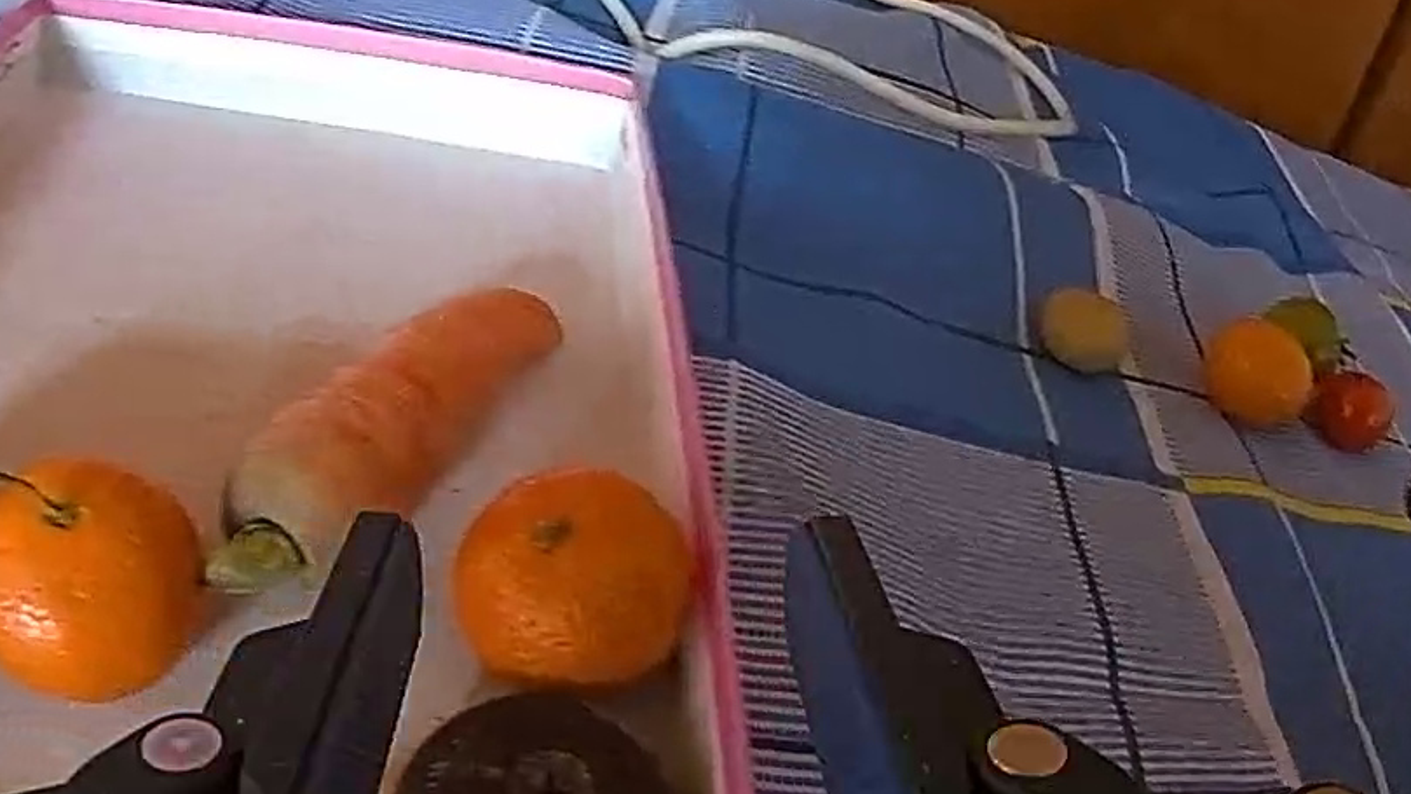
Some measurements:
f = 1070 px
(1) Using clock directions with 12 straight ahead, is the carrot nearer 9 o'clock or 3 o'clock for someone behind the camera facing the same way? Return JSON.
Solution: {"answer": "9 o'clock"}
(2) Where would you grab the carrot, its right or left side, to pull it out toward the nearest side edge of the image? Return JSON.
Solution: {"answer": "left"}
